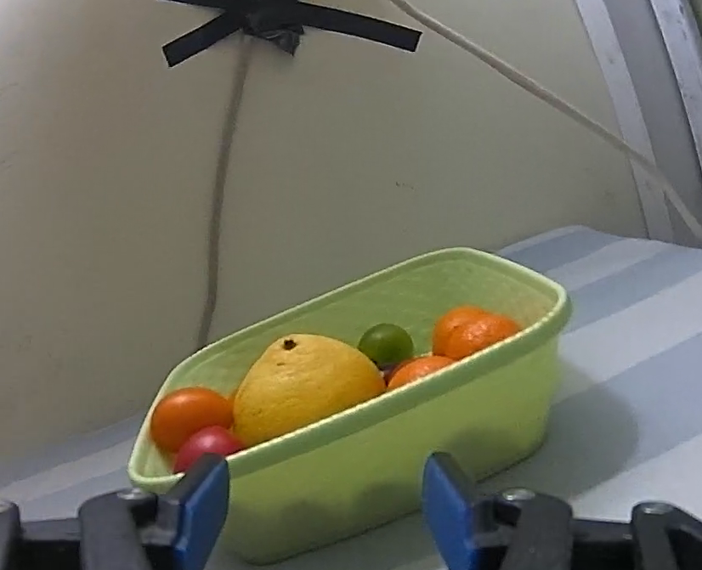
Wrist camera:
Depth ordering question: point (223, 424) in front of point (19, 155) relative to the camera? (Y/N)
Y

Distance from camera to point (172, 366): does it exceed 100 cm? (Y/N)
N

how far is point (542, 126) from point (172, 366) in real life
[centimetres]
37.2 cm

